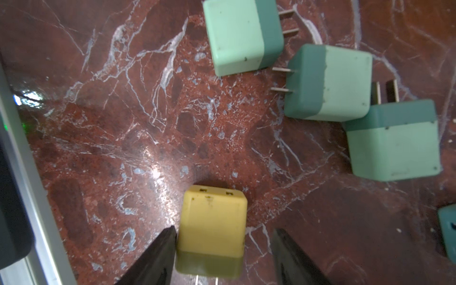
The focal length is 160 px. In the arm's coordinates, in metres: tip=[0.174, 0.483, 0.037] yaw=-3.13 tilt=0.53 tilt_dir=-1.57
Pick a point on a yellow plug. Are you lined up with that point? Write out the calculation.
Yellow plug: at (212, 217)
Spot straight below the gripper: (223, 235)
Offset right in the picture ≈ -0.006 m
Offset up in the picture ≈ 0.010 m
Picture right, in the arm's axes = (cos(yaw), sin(yaw)) = (cos(-3.13), sin(-3.13)) = (-1.000, -0.012)
Picture up, in the arm's axes = (-sin(yaw), cos(yaw)) = (0.012, -1.000)
Move = offset right * picture right + offset up * picture up = -0.006 * (-1.000, -0.012) + 0.010 * (0.012, -1.000) = (0.006, -0.010) m
Target = tip + move = (0.174, 0.483) + (0.006, -0.010) = (0.180, 0.473) m
Distance to move = sqrt(0.006^2 + (-0.010)^2) = 0.012 m
Lined up (within 0.02 m)? 0.012 < 0.02, so yes
